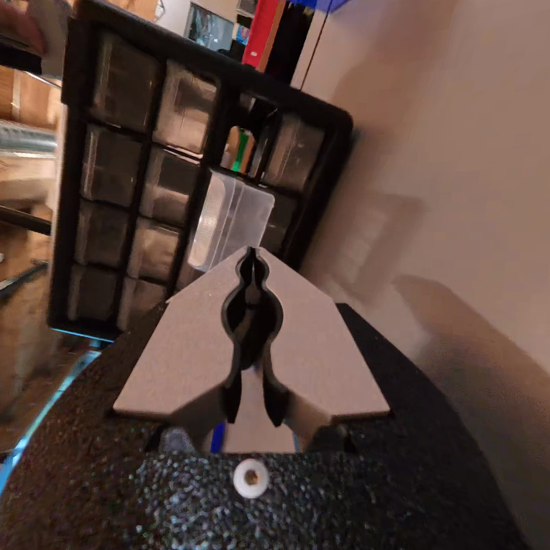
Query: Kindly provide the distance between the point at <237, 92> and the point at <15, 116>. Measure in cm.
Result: Around 490.6 cm.
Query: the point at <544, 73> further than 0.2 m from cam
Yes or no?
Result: No.
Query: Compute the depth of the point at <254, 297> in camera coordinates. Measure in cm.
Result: It's roughly 27.7 cm from the lens.
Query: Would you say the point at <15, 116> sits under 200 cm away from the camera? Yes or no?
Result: No.
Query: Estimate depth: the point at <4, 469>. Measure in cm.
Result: Roughly 378.2 cm.
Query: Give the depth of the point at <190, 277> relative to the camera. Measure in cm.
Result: 26.3 cm.
